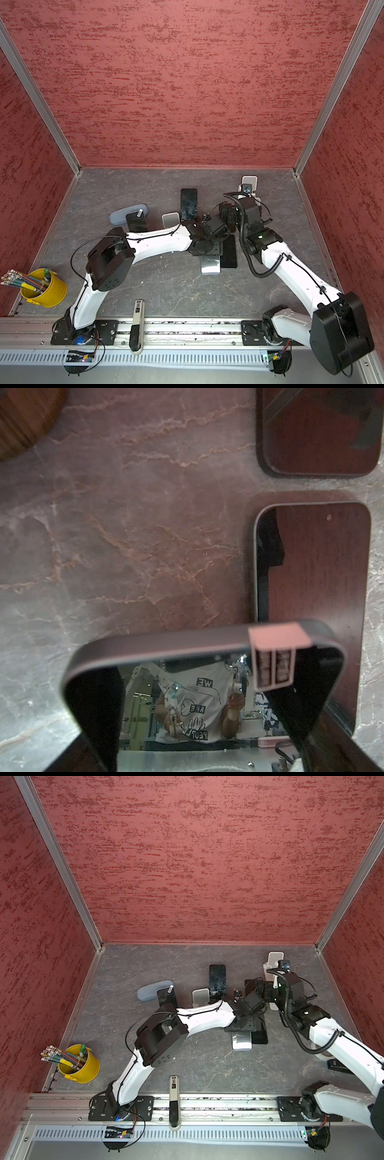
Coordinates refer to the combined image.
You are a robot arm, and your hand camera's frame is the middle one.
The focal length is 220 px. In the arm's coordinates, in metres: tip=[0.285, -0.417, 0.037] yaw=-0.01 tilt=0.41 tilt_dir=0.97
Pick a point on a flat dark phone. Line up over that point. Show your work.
Flat dark phone: pixel (313, 587)
Spot straight below the gripper: (195, 670)
Offset right in the picture ≈ 0.065 m
Offset up in the picture ≈ 0.043 m
Picture right, in the arm's axes = (cos(yaw), sin(yaw)) = (cos(-0.01), sin(-0.01)) = (1.000, -0.010)
Picture up, in the arm's axes = (-sin(yaw), cos(yaw)) = (0.010, 1.000)
Move = offset right × picture right + offset up × picture up = 0.065 × (1.000, -0.010) + 0.043 × (0.010, 1.000) = (0.065, 0.042) m
New position = tip + move = (0.285, -0.417) + (0.065, 0.042) = (0.350, -0.375) m
Distance to move = √(0.065² + 0.042²) = 0.077 m
Lined up already (within 0.02 m)? 0.077 ≥ 0.02, so no
